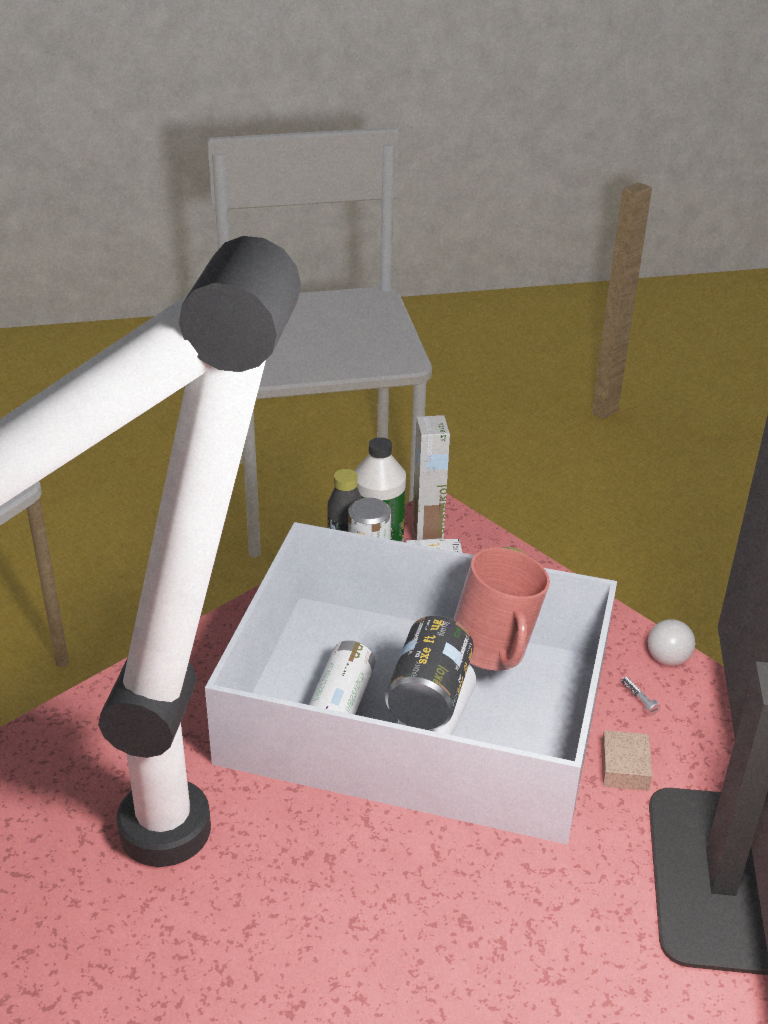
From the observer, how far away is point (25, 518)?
10.145 ft

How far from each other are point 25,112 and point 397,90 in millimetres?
1026

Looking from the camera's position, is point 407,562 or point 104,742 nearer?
point 104,742

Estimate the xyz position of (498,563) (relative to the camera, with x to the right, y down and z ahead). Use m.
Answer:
(0.132, 0.059, 1.483)

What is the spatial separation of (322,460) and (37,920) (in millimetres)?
2118

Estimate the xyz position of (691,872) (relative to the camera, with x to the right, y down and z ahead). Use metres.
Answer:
(0.315, 0.370, 1.317)

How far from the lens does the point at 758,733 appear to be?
1.16 metres

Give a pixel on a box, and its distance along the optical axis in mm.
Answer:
(626, 760), 1416 mm

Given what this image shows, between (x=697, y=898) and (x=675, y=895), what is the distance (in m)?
0.02

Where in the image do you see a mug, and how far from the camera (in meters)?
(499,612), 1.413 meters

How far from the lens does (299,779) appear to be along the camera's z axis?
140.9 centimetres

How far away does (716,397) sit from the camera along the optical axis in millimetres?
3590

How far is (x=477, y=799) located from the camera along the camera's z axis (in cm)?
135.1

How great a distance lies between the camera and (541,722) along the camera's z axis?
1.49 metres

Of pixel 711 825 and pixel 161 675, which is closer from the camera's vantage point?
pixel 161 675

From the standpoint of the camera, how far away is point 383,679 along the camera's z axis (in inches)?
60.70

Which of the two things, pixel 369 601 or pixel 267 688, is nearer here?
pixel 267 688

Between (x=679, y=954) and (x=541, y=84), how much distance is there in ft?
9.78

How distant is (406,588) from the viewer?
1599 mm
